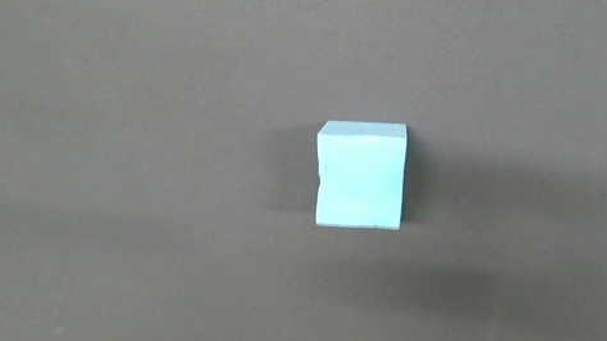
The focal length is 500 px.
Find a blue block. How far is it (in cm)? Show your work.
Pixel: (362, 155)
Edges: (319, 172), (402, 176)
Size in the image = √((402 − 319)² + (176 − 172)²) = 83 px
Actual size ≈ 5.2 cm
Distance = focal length × actual size / size in the image = 500 × 5.2 / 83 = 31.3 cm
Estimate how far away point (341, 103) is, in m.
0.360
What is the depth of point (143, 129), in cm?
37.2
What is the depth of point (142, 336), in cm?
43.2
